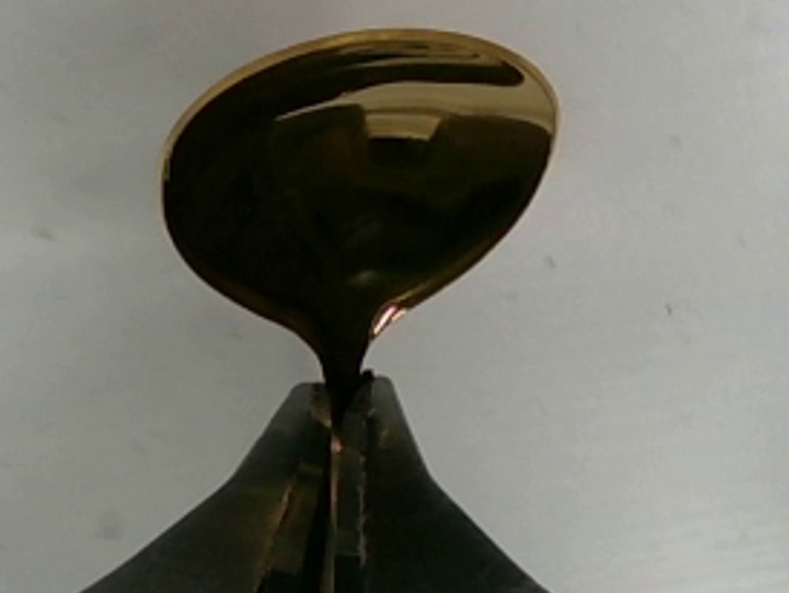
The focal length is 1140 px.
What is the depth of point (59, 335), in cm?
18.9
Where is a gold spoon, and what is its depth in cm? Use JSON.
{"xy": [361, 171], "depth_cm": 13.6}
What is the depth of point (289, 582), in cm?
8.3
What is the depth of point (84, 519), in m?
0.21
